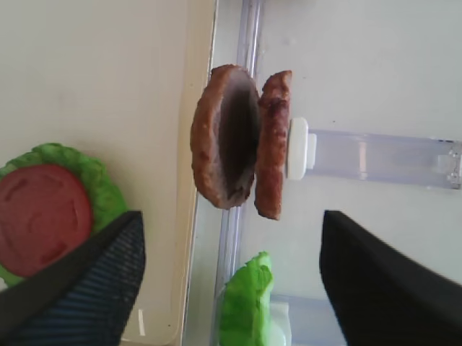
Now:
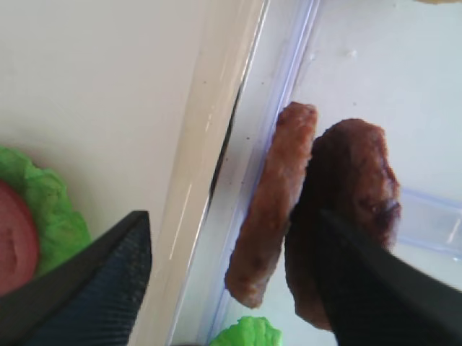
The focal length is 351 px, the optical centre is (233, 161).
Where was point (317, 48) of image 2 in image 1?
[266, 44]
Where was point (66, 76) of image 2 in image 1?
[102, 99]
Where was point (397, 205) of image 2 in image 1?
[283, 100]
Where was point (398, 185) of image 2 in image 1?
[287, 91]
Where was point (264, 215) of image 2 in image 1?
[199, 122]
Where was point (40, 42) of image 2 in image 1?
[85, 82]
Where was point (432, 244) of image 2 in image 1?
[400, 176]
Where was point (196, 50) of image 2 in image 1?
[182, 64]
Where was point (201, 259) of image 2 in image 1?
[210, 218]
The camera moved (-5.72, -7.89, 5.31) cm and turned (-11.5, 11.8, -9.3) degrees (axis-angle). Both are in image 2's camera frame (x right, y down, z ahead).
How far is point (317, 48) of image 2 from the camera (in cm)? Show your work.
In image 1: (266, 44)
Lens distortion: small
Without the rotation = (266, 44) rotated by (11.5, -11.8, 9.3) degrees = (220, -39)
Shift in x = 220 - 317 = -97 px
Pixels from centre = 220 - 233 = -13 px
Depth = (focal length × move right - pixels from centre × move ahead) / shift = (351 × (-5.72) - (-13) × 5.31) / (-97) = (-2007.72 - (-69.03)) / (-97) = -1938.69 / (-97) = 20.0 cm
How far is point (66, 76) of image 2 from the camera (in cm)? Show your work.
In image 1: (102, 99)
Lens distortion: small
Without the rotation = (102, 99) rotated by (11.5, -11.8, 9.3) degrees = (19, -20)
Shift in y = -20 - 76 = -96 px
Pixels from centre = -20 - 161 = -181 px
Depth = (focal length × move down - pixels from centre × move ahead) / shift = (351 × (-7.89) - (-181) × 5.31) / (-96) = (-2769.39 - (-961.11)) / (-96) = -1808.28 / (-96) = 18.8 cm
